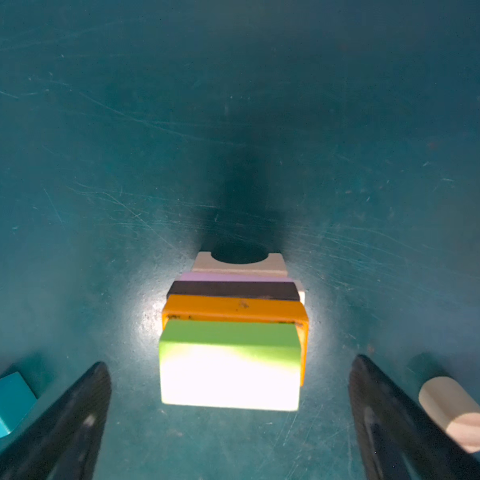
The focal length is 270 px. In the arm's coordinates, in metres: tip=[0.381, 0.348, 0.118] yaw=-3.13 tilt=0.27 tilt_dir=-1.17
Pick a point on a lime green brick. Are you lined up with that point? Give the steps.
Lime green brick: at (226, 364)
Spot straight below the gripper: (219, 373)
Error right in the picture: about 0.003 m
Error up in the picture: about 0.003 m
Picture right, in the arm's axes = (cos(yaw), sin(yaw)) = (cos(-3.13), sin(-3.13)) = (-1.000, -0.012)
Picture up, in the arm's axes = (-sin(yaw), cos(yaw)) = (0.012, -1.000)
Move = error right * picture right + error up * picture up = 0.003 * (-1.000, -0.012) + 0.003 * (0.012, -1.000) = (-0.003, -0.003) m
Goal = tip + move = (0.381, 0.348) + (-0.003, -0.003) = (0.378, 0.345) m
Length of the move = sqrt((-0.003)^2 + (-0.003)^2) = 0.004 m
Lined up (within 0.02 m)? 0.004 < 0.02, so yes
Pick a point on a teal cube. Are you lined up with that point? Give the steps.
Teal cube: at (0, 409)
Spot straight below the gripper: (219, 373)
Error right in the picture: about -0.178 m
Error up in the picture: about -0.109 m
Picture right, in the arm's axes = (cos(yaw), sin(yaw)) = (cos(-3.13), sin(-3.13)) = (-1.000, -0.012)
Picture up, in the arm's axes = (-sin(yaw), cos(yaw)) = (0.012, -1.000)
Move = error right * picture right + error up * picture up = -0.178 * (-1.000, -0.012) + (-0.109) * (0.012, -1.000) = (0.177, 0.111) m
Goal = tip + move = (0.381, 0.348) + (0.177, 0.111) = (0.558, 0.459) m
Length of the move = sqrt(0.177^2 + 0.111^2) = 0.209 m
Lined up (within 0.02 m)? 0.209 >= 0.02, so no
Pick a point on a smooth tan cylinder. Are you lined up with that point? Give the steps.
Smooth tan cylinder: at (450, 407)
Spot straight below the gripper: (219, 373)
Error right in the picture: about 0.146 m
Error up in the picture: about -0.085 m
Picture right, in the arm's axes = (cos(yaw), sin(yaw)) = (cos(-3.13), sin(-3.13)) = (-1.000, -0.012)
Picture up, in the arm's axes = (-sin(yaw), cos(yaw)) = (0.012, -1.000)
Move = error right * picture right + error up * picture up = 0.146 * (-1.000, -0.012) + (-0.085) * (0.012, -1.000) = (-0.147, 0.083) m
Goal = tip + move = (0.381, 0.348) + (-0.147, 0.083) = (0.234, 0.431) m
Length of the move = sqrt((-0.147)^2 + 0.083^2) = 0.169 m
Lined up (within 0.02 m)? 0.169 >= 0.02, so no
